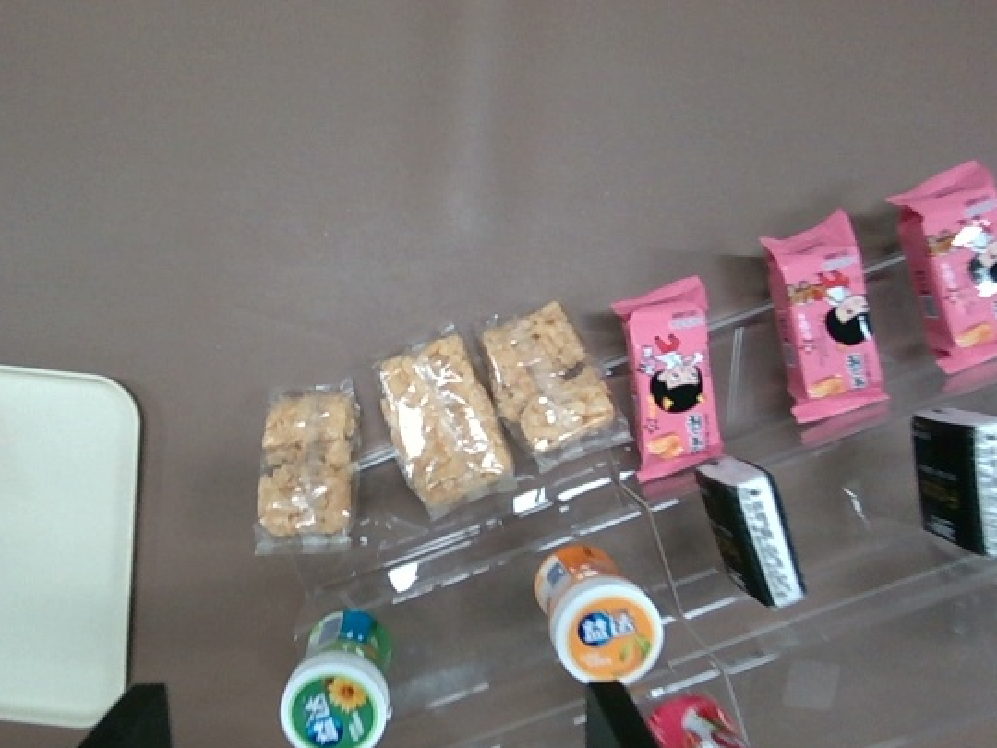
1. How far ahead of your fingertips is the yellow flower at x=344, y=693, counting only the way the gripper faces? Report lengths in millimetres. Leave out the unit.
192
2. To aim at the yellow flower at x=344, y=693, where should the TCP go, across and up or down? Report lengths in millimetres.
left 34 / down 98
